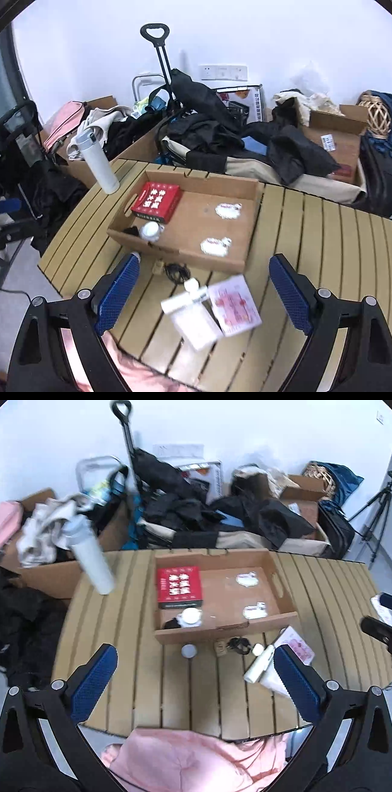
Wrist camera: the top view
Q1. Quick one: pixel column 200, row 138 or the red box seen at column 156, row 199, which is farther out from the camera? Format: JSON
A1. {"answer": "pixel column 200, row 138"}

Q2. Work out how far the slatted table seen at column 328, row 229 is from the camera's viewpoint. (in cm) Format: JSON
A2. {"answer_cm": 37.3}

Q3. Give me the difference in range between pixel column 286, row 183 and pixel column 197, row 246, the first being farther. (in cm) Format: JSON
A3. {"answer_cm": 7.1}

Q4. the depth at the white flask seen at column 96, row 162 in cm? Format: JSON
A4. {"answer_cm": 49.0}

